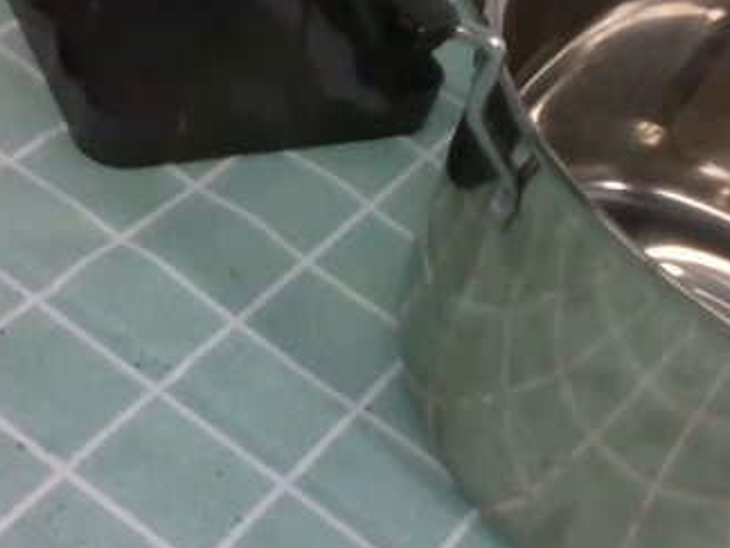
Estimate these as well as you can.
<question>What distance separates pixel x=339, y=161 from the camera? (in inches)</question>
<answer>It's 19.7 inches away.</answer>
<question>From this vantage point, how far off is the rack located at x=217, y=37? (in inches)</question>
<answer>Roughly 20.1 inches from the viewpoint.</answer>
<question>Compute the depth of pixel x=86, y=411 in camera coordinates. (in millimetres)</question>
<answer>Maybe 395 millimetres.</answer>
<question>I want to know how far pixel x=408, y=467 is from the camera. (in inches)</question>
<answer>Somewhere near 16.2 inches.</answer>
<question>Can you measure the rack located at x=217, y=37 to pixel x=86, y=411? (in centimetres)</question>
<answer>Best guess: 17.4 centimetres.</answer>
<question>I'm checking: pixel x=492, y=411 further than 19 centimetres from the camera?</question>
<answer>Yes.</answer>
